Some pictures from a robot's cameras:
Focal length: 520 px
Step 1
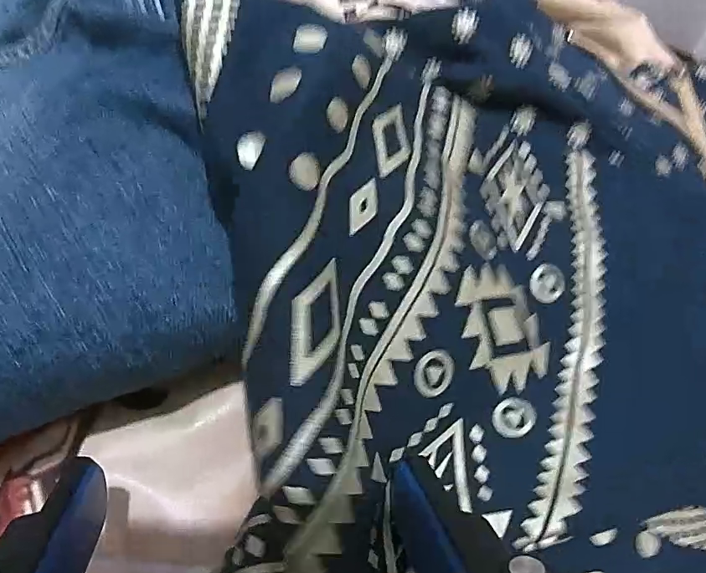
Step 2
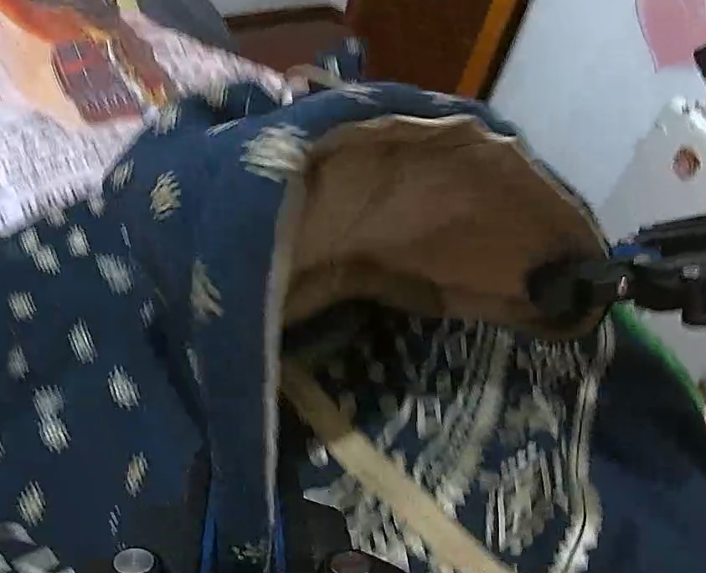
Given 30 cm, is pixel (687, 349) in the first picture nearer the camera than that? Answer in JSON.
{"estimate": true}
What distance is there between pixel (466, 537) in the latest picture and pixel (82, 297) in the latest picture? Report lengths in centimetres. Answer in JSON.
{"estimate_cm": 18.2}
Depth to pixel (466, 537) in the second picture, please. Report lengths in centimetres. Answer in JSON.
{"estimate_cm": 16.7}
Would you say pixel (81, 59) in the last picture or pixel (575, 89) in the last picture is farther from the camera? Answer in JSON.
{"estimate": "pixel (575, 89) in the last picture"}
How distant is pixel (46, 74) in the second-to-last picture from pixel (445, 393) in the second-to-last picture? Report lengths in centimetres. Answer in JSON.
{"estimate_cm": 16.1}
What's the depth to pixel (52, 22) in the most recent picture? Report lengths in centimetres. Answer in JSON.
{"estimate_cm": 47.5}
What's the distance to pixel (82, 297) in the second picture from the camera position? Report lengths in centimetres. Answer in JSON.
{"estimate_cm": 19.7}
